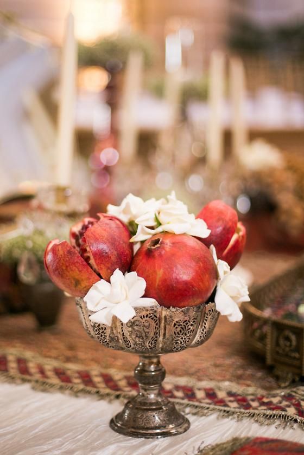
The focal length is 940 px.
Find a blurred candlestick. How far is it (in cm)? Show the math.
Location: (67, 105)
Opposite edges: (63, 184), (70, 12)
Span in pixels = sqrt((70 - 63)^2 + (184 - 12)^2) = 172 px
Actual span: about 25.5 cm
Depth = focal length * actual span / span in pixels = 940 * 25.5 / 172 = 139.4 cm
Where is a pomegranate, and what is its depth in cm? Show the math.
Location: (89, 253)
Opposite edges: (51, 278), (128, 229)
Span in pixels = sqrt((128 - 51)^2 + (278 - 229)^2) = 91 px
Actual span: about 9.7 cm
Depth = focal length * actual span / span in pixels = 940 * 9.7 / 91 = 100.2 cm
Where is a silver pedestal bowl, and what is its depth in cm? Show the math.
Location: (150, 368)
Opposite edges: (142, 437), (159, 307)
Span in pixels = sqrt((159 - 142)^2 + (437 - 307)^2) = 131 px
Actual span: about 14.2 cm
Depth = focal length * actual span / span in pixels = 940 * 14.2 / 131 = 101.9 cm
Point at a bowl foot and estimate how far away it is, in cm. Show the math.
Location: (149, 419)
Opposite edges: (112, 418), (188, 420)
Span in pixels = sqrt((188 - 112)^2 + (420 - 418)^2) = 76 px
Actual span: about 8.6 cm
Depth = focal length * actual span / span in pixels = 940 * 8.6 / 76 = 106.4 cm
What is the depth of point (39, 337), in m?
1.44
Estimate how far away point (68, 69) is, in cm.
139.3
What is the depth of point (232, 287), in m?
1.00
